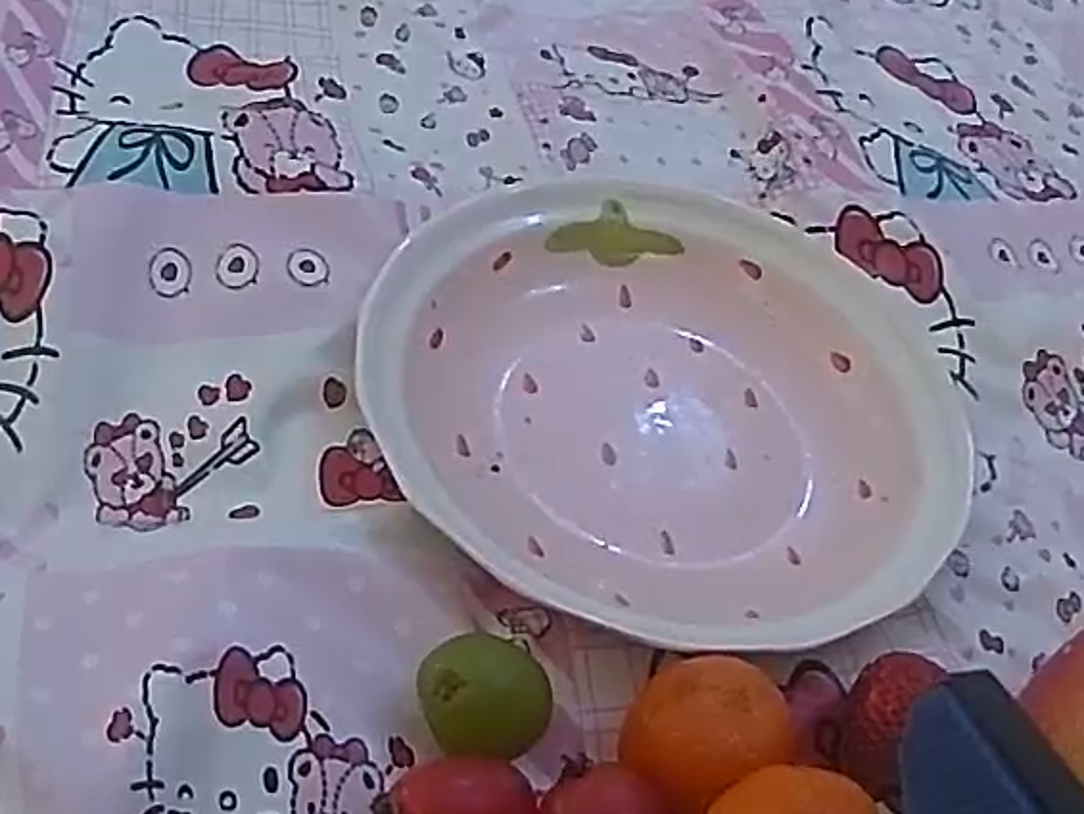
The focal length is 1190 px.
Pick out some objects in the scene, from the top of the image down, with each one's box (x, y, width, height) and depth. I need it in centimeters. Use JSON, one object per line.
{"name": "pink strawberry plate", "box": [357, 175, 616, 476], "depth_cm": 38.3}
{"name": "green round fruit", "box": [416, 632, 137, 128], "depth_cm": 26.8}
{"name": "red strawberry", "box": [837, 651, 109, 157], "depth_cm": 27.6}

